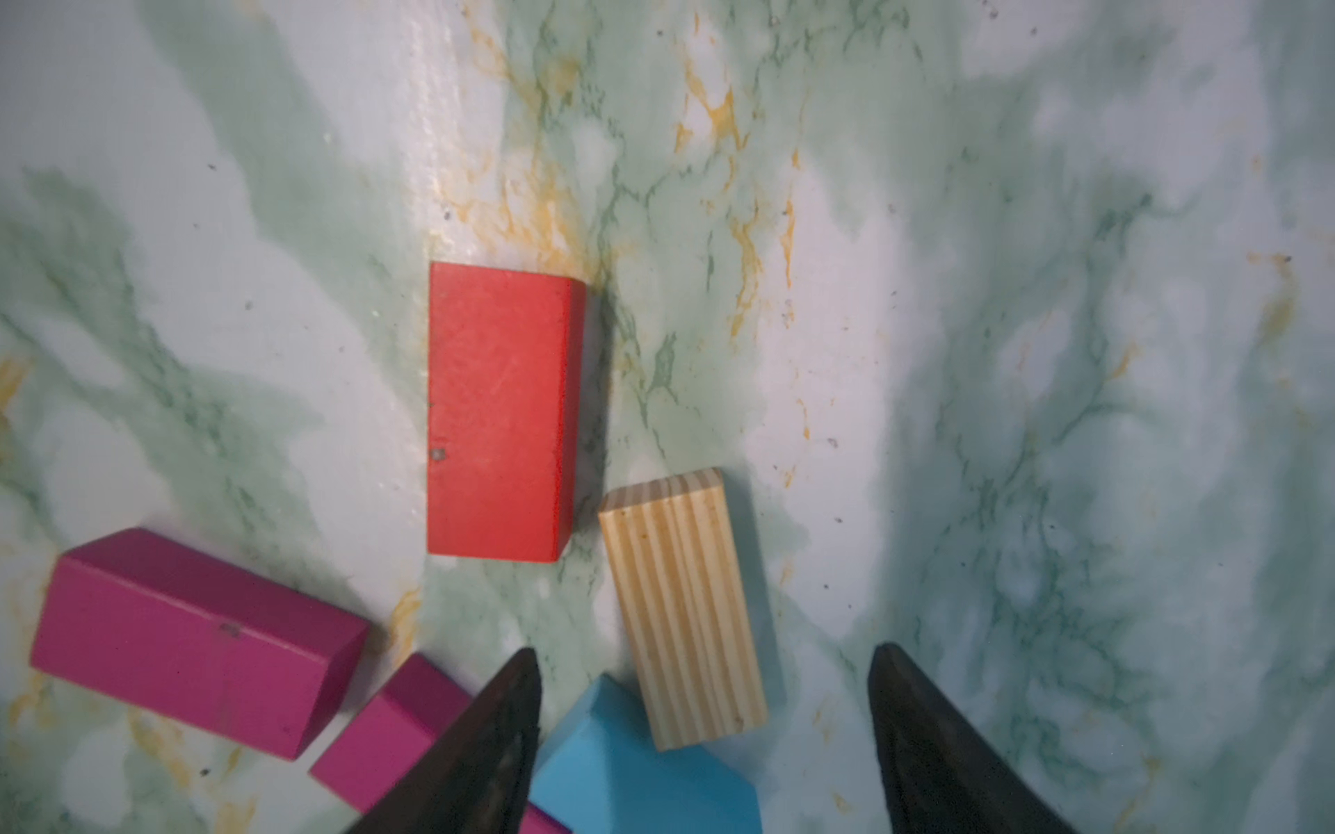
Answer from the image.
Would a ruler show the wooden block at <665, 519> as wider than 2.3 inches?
no
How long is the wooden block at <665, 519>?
2.4 inches
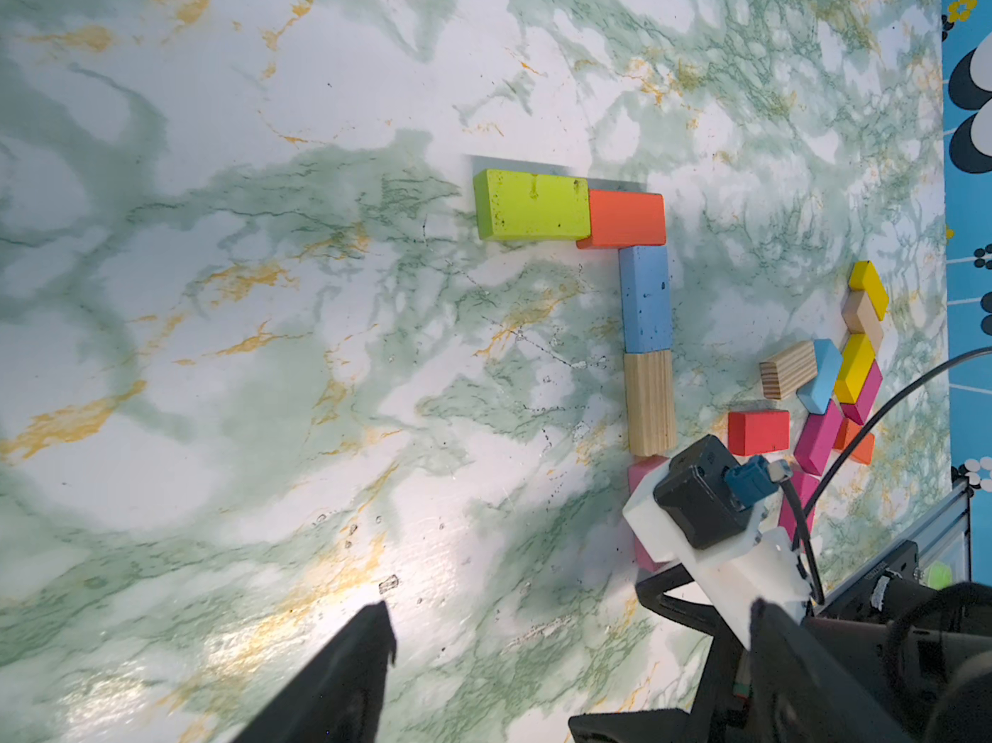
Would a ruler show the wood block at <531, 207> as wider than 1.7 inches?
no
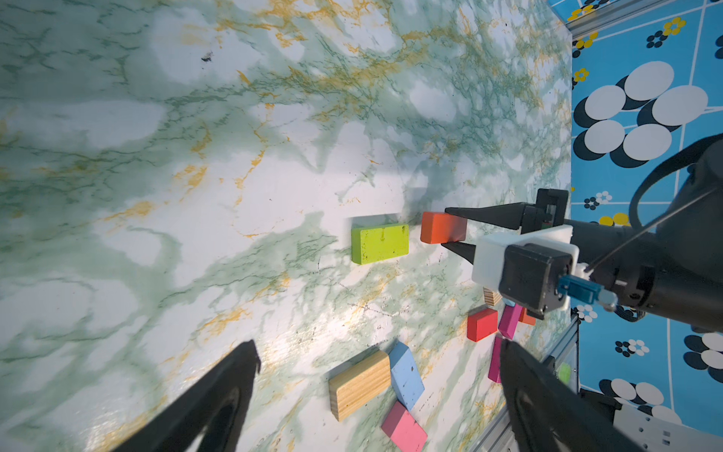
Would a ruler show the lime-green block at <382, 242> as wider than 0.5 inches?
yes
